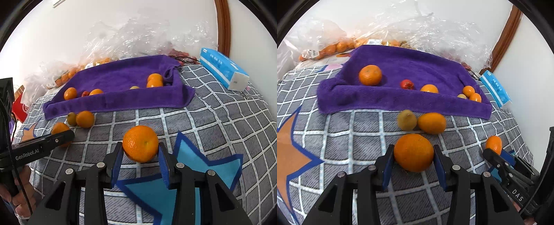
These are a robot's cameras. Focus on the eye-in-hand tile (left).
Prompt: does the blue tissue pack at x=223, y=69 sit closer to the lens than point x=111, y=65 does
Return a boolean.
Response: True

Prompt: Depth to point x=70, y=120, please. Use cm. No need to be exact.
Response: 18 cm

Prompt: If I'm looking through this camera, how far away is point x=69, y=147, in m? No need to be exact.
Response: 0.15 m

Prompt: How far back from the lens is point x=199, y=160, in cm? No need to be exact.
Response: 11 cm

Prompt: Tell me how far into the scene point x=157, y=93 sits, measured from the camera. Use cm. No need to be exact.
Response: 17 cm

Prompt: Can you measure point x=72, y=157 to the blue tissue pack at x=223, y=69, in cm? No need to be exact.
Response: 36 cm

